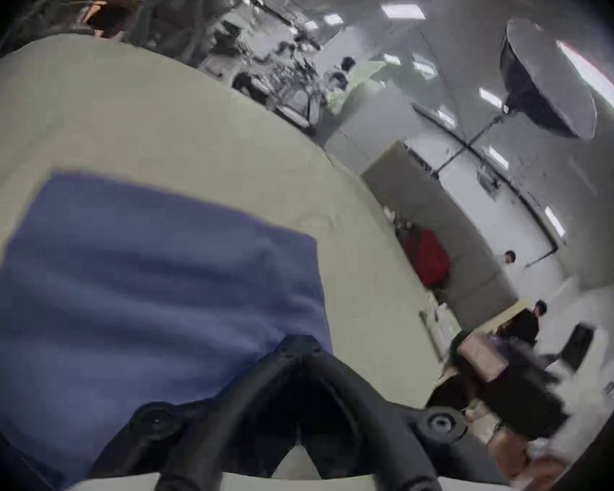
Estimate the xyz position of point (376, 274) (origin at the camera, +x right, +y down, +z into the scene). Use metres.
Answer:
(0.154, 0.063, 0.440)

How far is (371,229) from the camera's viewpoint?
2.143ft

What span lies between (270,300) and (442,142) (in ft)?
25.549

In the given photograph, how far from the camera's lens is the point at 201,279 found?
144 mm

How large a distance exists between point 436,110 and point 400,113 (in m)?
5.760

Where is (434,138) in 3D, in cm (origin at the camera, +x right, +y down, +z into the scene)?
(442.8, -373.8, 564.6)

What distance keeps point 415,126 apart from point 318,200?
3.574m

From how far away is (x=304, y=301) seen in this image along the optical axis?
20.8 cm

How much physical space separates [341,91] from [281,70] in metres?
1.090

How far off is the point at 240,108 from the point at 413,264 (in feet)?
2.854

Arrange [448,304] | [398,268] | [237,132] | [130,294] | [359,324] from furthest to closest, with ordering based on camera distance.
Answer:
[448,304] → [398,268] → [237,132] → [359,324] → [130,294]

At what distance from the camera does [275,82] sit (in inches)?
112.79

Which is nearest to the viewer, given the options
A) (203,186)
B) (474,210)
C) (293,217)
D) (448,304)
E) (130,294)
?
(130,294)

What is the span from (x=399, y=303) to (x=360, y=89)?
369.2 cm

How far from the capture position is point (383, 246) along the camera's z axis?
632mm

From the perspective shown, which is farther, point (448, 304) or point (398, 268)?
point (448, 304)

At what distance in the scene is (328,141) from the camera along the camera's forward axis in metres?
2.984

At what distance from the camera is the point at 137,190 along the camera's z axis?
13.8 centimetres

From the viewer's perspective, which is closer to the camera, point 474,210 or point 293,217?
point 293,217

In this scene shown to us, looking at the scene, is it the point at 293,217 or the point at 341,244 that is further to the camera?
the point at 341,244

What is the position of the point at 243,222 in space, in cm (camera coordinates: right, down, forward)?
(-7.0, -2.5, 21.7)

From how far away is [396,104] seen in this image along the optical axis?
8.324 feet

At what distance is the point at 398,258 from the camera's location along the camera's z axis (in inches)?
27.57
